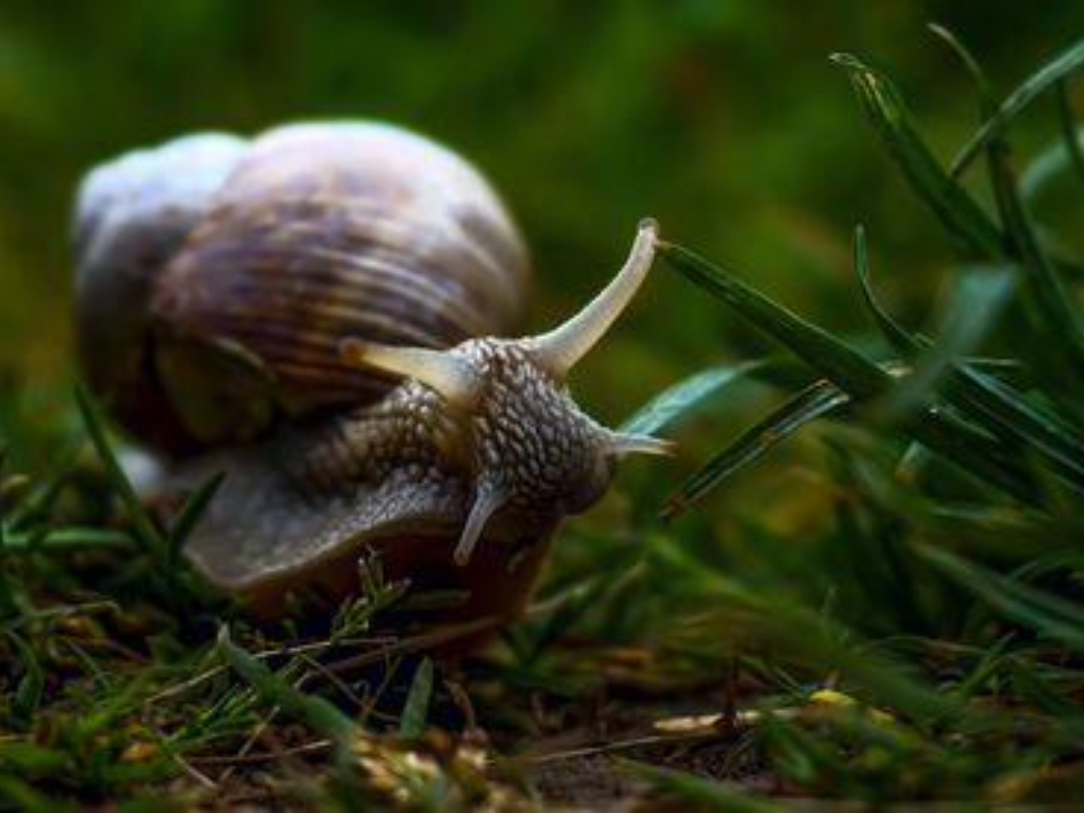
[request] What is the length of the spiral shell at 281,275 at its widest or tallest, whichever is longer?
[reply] 0.04 m
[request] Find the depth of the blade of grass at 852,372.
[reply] 0.19 m
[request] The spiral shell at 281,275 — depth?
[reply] 0.26 m
